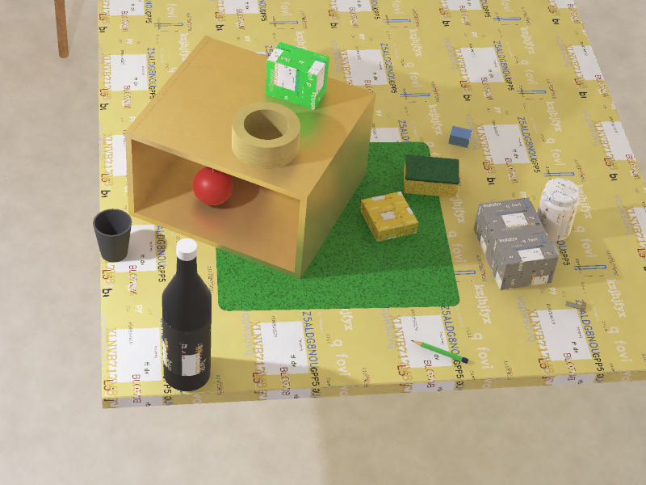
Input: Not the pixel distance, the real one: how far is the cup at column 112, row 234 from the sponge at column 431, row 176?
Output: 59 centimetres
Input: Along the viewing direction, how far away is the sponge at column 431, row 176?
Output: 257 centimetres
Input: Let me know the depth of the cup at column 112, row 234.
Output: 244 centimetres
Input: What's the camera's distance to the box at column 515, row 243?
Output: 243 centimetres
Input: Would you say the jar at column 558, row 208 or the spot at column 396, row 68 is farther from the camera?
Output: The spot at column 396, row 68
